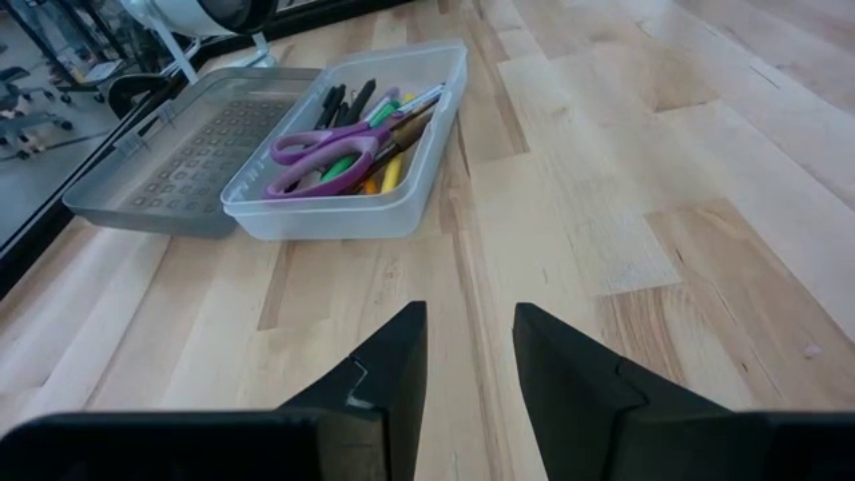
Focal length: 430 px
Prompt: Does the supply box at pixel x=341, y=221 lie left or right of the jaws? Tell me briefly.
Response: Going by the photo, left.

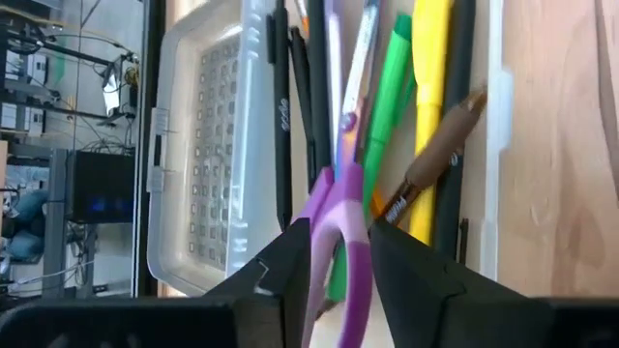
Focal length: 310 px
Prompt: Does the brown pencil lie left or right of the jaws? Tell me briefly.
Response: Going by the photo, right.

